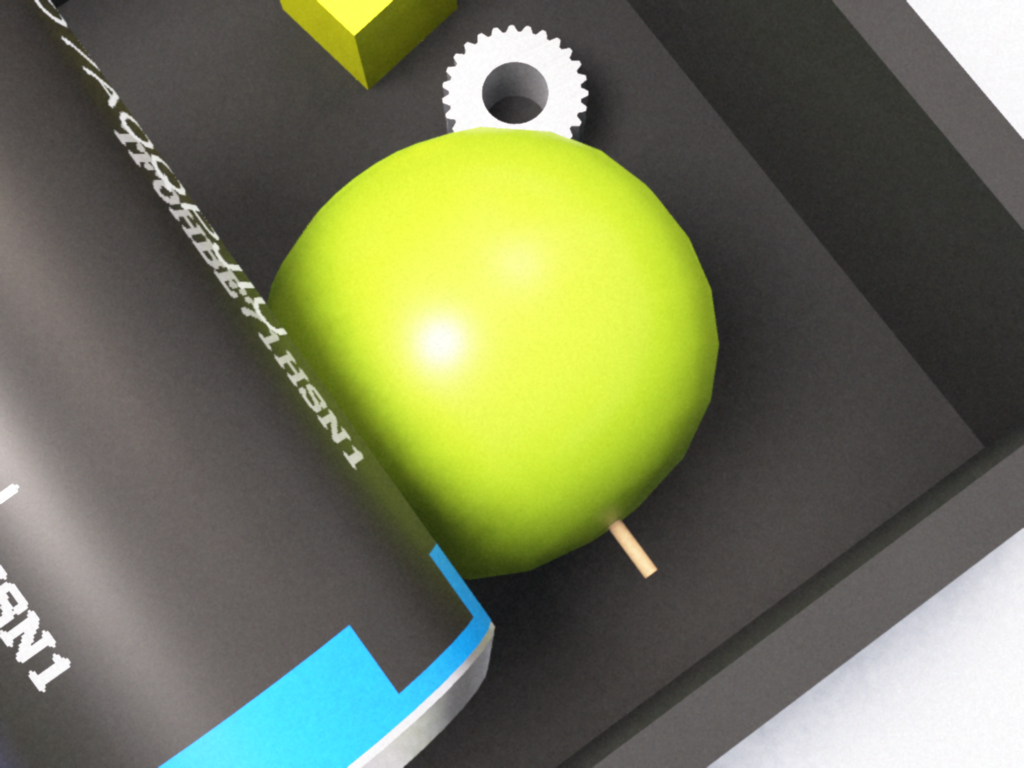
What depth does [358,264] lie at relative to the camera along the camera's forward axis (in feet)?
0.725

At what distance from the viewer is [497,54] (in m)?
0.286

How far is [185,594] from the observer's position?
0.568 feet

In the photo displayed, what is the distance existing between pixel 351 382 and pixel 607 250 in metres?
0.042

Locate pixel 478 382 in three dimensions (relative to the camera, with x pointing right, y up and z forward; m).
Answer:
(-0.005, 0.000, 0.214)

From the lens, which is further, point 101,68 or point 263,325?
point 101,68

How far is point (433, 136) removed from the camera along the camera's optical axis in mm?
300

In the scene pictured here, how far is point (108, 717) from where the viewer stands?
0.566ft

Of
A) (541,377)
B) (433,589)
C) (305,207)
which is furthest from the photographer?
(305,207)

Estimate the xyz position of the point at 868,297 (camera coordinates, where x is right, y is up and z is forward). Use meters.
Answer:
(0.069, 0.017, 0.291)

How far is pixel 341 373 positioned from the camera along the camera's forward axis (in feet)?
0.722

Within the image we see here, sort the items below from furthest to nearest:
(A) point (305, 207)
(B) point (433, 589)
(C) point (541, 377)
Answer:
(A) point (305, 207) > (C) point (541, 377) > (B) point (433, 589)

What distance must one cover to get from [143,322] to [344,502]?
3.3 cm

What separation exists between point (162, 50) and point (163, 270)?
13.4cm

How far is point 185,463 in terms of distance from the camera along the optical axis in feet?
0.579

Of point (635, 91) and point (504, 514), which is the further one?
point (635, 91)

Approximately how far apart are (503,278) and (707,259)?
89 millimetres

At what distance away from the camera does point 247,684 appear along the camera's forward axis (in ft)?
0.569

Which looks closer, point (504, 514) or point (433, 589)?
point (433, 589)

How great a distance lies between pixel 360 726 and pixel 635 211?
0.306 feet

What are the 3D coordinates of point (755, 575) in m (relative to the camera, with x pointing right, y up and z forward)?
(0.046, -0.036, 0.281)

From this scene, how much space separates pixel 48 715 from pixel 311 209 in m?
0.144

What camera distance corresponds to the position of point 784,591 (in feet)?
0.920
